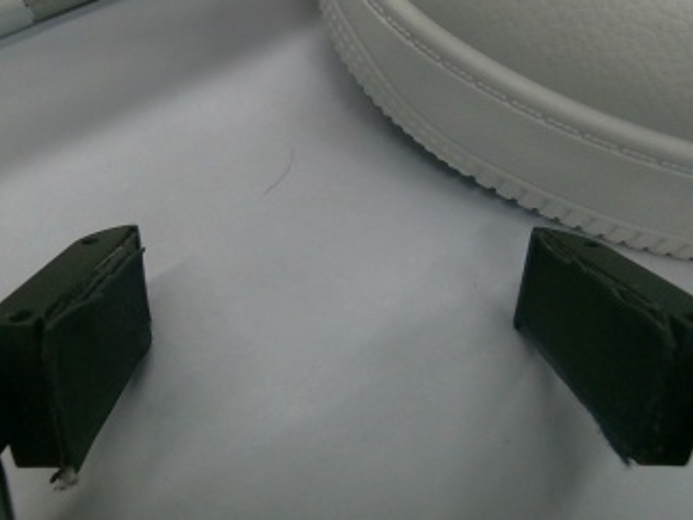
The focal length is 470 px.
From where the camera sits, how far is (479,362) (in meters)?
0.103

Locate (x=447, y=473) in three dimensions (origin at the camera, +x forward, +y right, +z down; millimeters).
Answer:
(93, 19, 41)

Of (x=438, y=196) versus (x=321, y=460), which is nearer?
(x=321, y=460)

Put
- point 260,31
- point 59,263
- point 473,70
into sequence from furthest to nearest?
point 260,31
point 473,70
point 59,263

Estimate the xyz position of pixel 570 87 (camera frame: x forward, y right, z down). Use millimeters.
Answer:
(96, 43, -34)

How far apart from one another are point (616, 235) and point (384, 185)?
52 mm

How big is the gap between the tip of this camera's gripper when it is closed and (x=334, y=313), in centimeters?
1.2

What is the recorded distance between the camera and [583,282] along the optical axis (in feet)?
0.249

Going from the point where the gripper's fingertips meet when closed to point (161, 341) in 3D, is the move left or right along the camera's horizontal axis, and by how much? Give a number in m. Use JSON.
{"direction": "left", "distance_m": 0.039}

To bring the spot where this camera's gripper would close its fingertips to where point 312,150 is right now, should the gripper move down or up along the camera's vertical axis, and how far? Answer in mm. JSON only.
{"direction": "up", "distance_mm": 31}

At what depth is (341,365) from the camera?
10.0cm

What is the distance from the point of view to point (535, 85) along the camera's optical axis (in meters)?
0.092

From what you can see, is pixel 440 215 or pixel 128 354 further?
pixel 440 215

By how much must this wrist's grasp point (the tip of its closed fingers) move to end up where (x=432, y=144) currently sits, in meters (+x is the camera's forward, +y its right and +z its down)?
(0.003, 0.021, -0.030)

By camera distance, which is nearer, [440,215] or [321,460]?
[321,460]

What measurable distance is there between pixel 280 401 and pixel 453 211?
0.062 m

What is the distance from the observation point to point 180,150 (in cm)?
11.9

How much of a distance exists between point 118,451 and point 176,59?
10.6 centimetres

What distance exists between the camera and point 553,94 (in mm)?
91

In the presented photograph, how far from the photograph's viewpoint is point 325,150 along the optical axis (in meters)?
0.123

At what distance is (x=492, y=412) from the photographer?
0.324ft

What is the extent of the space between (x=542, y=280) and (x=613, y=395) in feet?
0.071

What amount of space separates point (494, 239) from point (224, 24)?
0.332 feet

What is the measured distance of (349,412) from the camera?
0.314 ft

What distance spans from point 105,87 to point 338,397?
0.105 metres

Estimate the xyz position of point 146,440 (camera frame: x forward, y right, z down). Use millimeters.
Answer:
(89, -39, 36)

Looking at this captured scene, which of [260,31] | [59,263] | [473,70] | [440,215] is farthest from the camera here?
[260,31]
